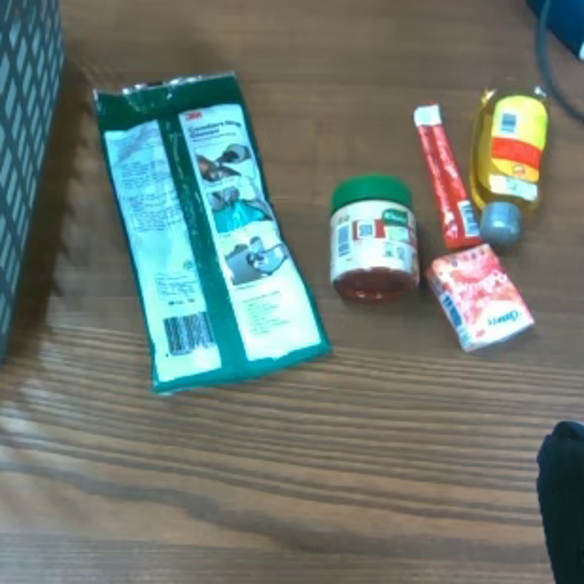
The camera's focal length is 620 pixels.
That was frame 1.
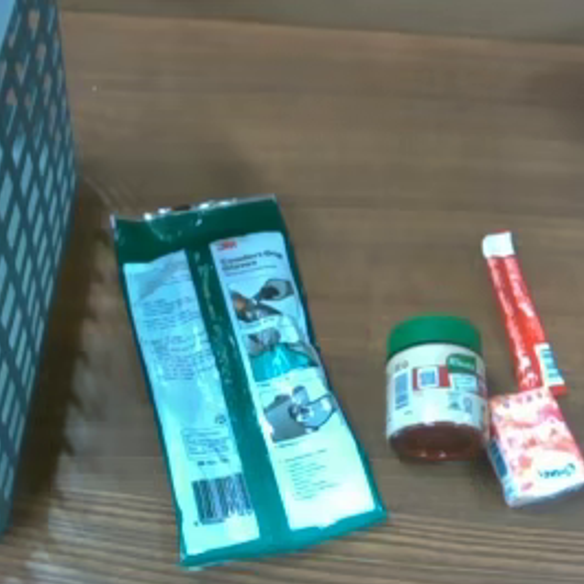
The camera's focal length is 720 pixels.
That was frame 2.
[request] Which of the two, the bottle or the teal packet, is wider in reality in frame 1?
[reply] teal packet
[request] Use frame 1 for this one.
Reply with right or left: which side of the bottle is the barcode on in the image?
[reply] left
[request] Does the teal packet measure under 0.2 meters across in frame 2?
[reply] Yes
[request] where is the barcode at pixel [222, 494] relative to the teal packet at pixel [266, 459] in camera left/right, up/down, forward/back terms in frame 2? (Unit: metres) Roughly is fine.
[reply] left 0.03, then down 0.02, then back 0.01
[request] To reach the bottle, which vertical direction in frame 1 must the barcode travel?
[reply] up
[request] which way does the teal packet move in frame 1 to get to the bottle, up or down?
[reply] up
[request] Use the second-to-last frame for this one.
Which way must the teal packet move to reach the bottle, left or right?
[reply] right
